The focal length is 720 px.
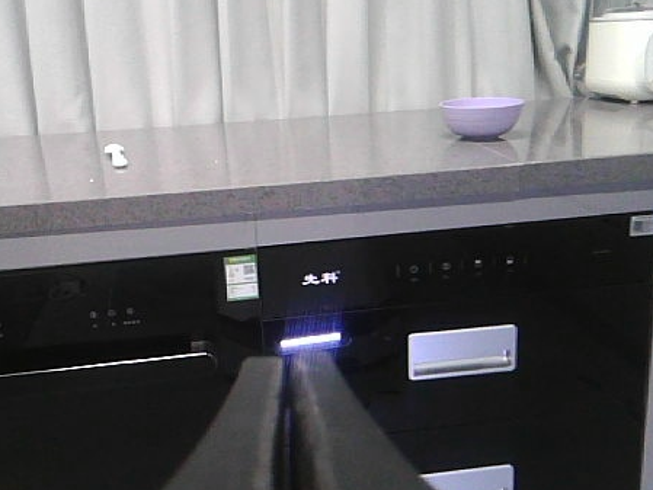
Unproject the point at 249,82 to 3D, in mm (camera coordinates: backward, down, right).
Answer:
(-1536, -351, -166)

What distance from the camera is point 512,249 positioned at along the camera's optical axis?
3.469 feet

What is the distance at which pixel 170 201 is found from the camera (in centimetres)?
93.9

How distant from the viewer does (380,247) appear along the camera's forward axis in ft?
3.350

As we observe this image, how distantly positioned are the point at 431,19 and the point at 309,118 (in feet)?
1.104

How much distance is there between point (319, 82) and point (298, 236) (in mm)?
682

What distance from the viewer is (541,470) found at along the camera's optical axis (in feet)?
3.875

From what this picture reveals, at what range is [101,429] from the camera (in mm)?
1019

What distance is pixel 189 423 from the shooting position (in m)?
1.043

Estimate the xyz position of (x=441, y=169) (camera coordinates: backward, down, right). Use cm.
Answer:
(-100.1, -10.4, 15.8)

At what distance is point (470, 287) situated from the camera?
3.490ft

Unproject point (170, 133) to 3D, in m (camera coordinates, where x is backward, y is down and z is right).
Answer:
(-1.435, -0.226, -0.314)

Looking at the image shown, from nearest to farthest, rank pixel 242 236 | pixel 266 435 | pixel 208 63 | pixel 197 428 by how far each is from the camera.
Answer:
pixel 266 435
pixel 242 236
pixel 197 428
pixel 208 63

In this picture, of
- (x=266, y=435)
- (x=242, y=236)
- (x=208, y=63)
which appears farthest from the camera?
(x=208, y=63)

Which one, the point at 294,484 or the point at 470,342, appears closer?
the point at 294,484

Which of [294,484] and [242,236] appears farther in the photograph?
[242,236]

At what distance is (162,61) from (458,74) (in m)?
0.652

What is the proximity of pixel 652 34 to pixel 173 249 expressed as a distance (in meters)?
1.035

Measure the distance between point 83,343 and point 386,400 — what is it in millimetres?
448

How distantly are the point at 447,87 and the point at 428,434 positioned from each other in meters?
0.819

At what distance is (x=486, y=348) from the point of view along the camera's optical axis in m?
1.099

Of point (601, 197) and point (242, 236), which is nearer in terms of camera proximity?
point (242, 236)

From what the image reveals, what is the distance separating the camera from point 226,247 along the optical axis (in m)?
0.981
